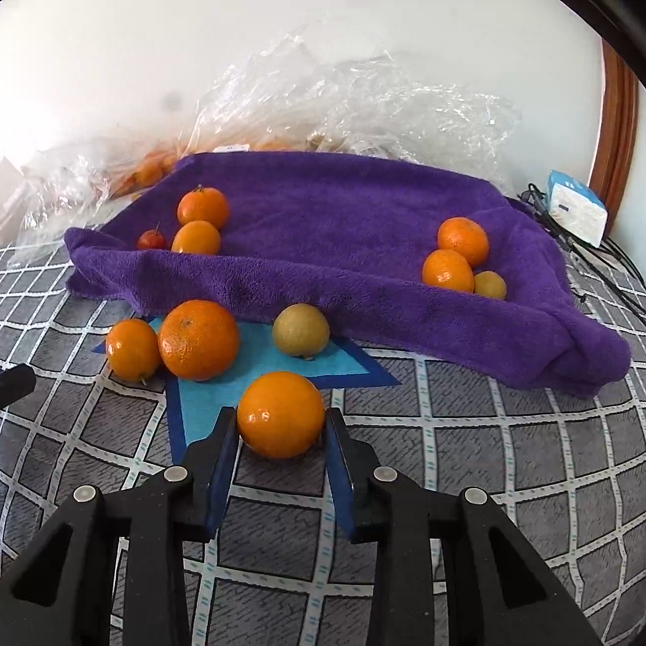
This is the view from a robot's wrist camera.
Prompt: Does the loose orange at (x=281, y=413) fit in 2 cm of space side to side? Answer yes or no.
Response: no

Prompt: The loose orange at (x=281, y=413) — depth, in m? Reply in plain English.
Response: Along the camera's viewing axis, the loose orange at (x=281, y=413) is 0.103 m out.

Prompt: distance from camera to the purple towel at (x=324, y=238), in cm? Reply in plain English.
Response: From where the picture was taken, the purple towel at (x=324, y=238) is about 21.6 cm away.

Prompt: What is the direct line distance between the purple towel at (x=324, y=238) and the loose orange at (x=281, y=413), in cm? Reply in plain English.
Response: The purple towel at (x=324, y=238) and the loose orange at (x=281, y=413) are 15.3 cm apart.

